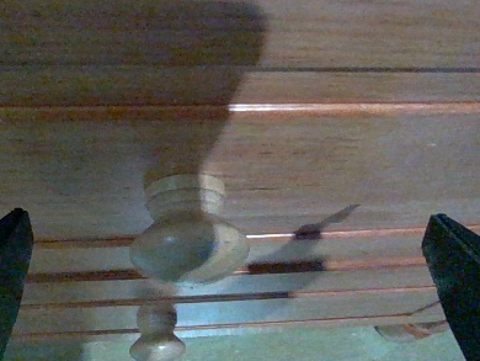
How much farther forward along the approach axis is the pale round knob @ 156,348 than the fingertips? 6.4 cm
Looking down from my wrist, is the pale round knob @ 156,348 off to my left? yes
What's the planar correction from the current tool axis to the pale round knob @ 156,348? 2.1 cm to the left, 12.7 cm down
